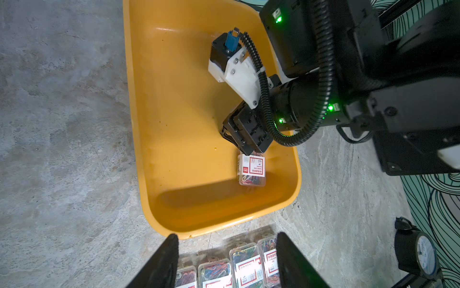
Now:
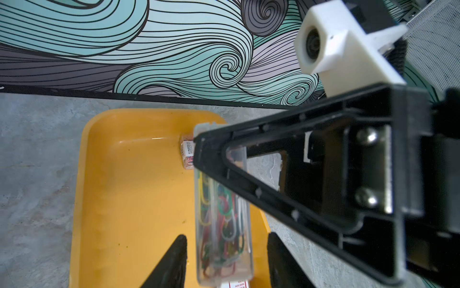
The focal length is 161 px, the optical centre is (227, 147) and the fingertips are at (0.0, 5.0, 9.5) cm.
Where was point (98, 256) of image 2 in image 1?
[145, 125]
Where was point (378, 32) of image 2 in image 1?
out of view
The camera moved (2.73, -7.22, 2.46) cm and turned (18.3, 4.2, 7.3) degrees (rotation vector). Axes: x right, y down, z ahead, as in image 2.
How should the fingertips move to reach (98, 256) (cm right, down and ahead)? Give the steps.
Match in image 1: (145, 125)
Lens distortion: small, but non-square pixels can throw off triangulation
Depth ≈ 21.9 cm
Right of the camera ≈ -17.5 cm
Down from the camera ≈ 13.9 cm
Offset = (right, down, depth) - fingertips = (-17.5, 13.9, 21.9) - (0.0, 5.0, 9.5) = (-17.5, 8.9, 12.4) cm
Between the fingers? no
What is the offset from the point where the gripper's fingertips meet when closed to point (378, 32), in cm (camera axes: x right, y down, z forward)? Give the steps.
Match in image 1: out of view, so can't triangulate
Depth ≈ 9.0 cm
Right of the camera ≈ 8.5 cm
Down from the camera ≈ -6.0 cm
Offset = (right, down, depth) - fingertips = (8.5, -6.0, 9.0) - (0.0, 5.0, 9.5) = (8.5, -11.0, -0.5) cm
Between the fingers? no
